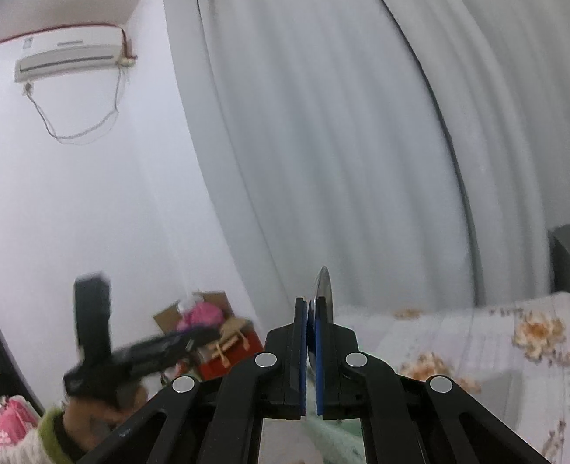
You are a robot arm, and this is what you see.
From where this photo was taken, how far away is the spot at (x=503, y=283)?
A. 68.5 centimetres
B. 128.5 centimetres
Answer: A
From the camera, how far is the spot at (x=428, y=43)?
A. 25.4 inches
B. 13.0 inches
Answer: A
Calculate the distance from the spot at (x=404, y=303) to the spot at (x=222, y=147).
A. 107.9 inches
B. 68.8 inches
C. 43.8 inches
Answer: C
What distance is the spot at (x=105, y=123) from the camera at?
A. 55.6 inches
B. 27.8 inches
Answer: A
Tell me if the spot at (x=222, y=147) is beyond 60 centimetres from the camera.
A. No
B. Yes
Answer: B
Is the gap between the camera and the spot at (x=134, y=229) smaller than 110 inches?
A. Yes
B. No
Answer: A
